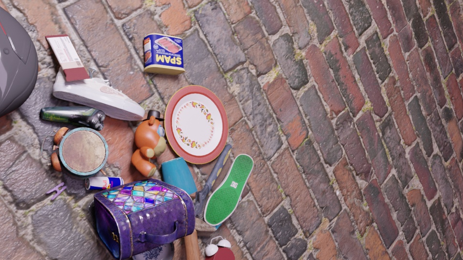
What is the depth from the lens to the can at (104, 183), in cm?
112.2
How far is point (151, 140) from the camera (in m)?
1.111
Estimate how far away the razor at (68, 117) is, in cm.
106.0
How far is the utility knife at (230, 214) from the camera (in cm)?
135.5
